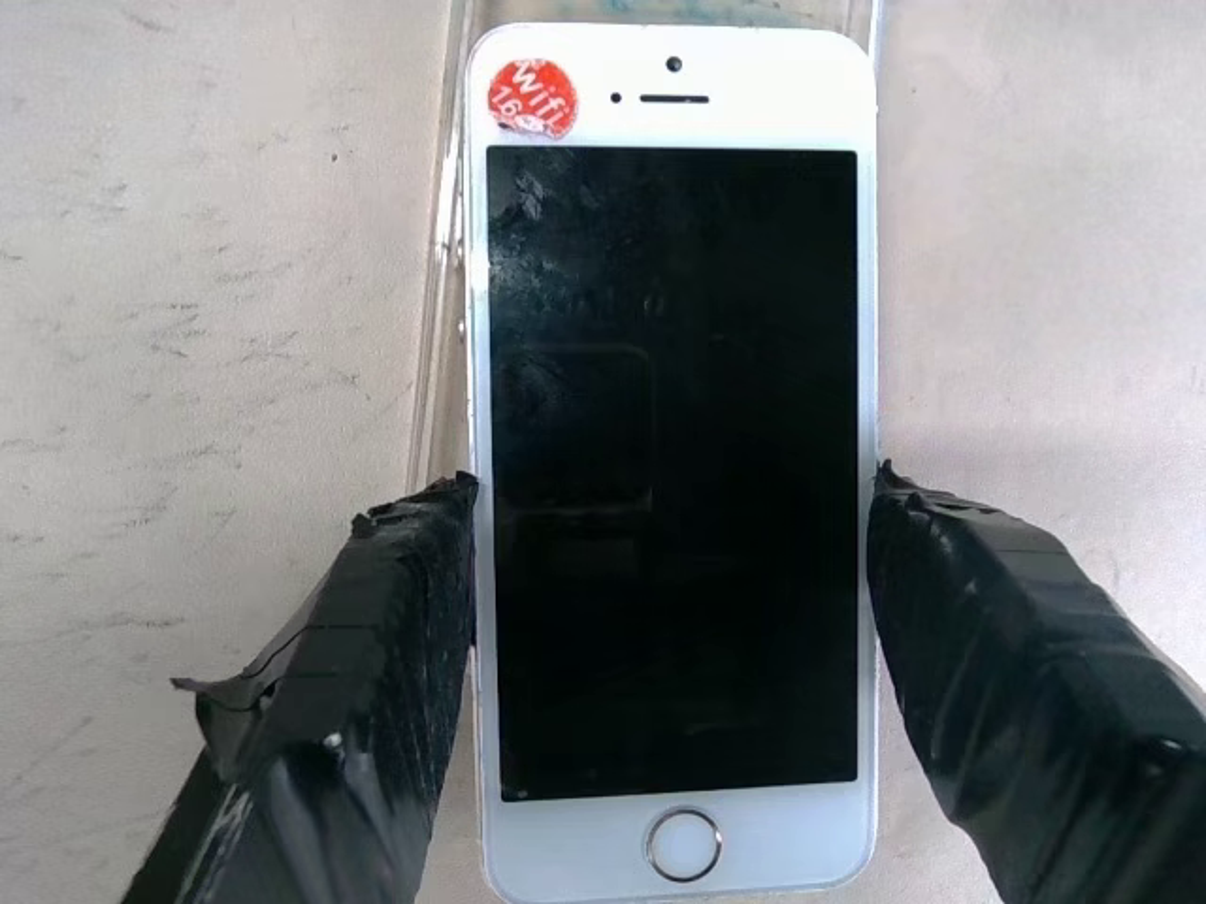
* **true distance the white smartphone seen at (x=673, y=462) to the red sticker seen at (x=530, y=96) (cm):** 5.0
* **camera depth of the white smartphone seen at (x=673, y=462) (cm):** 9.6
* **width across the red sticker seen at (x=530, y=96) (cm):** 1.1
